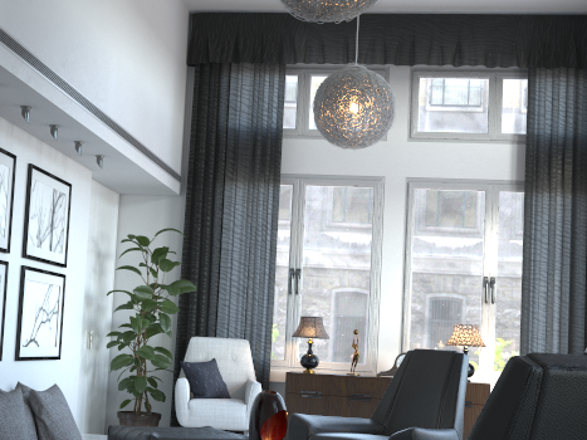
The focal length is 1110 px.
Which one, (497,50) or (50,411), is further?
(497,50)

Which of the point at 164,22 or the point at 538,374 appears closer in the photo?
the point at 538,374

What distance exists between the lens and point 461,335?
7.78 metres

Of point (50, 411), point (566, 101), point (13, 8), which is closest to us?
point (13, 8)

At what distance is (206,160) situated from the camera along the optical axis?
842 centimetres

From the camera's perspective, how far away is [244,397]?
8.02m

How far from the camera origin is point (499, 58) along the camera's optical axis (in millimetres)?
8262

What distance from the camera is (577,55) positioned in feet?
26.9

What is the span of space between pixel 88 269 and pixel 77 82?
7.85 ft

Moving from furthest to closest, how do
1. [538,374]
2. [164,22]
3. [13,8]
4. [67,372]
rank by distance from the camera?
[164,22]
[67,372]
[13,8]
[538,374]

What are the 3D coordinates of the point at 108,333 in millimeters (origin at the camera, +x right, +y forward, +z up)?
(-1345, 8026, -829)

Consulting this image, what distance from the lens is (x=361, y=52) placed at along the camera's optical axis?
8.32m

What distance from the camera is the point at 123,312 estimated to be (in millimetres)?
8442

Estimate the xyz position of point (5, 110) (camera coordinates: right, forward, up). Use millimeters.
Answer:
(-1430, 5461, 547)

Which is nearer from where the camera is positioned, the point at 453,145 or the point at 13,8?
the point at 13,8

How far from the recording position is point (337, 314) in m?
8.32

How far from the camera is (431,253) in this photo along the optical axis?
832 centimetres

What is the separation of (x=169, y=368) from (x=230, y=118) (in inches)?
76.6

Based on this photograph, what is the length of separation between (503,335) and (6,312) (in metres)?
3.88

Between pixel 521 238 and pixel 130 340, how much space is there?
116 inches

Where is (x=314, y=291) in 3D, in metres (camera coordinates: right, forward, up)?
(0.16, 8.36, -0.53)

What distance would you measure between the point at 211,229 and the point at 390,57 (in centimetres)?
183

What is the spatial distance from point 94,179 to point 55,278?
1.33m
